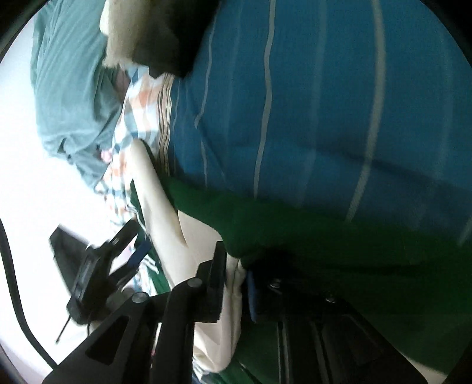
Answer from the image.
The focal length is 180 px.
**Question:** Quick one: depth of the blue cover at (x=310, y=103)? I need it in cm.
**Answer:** About 7.5 cm.

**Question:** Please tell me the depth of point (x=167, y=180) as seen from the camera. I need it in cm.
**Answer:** About 17.7 cm.

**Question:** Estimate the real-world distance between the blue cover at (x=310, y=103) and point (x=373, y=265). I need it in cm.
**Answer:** About 8.5 cm.

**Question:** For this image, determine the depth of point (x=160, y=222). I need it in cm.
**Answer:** About 16.5 cm.

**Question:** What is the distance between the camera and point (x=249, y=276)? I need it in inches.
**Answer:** About 3.6 in.

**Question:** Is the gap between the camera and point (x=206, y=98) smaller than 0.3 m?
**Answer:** Yes.

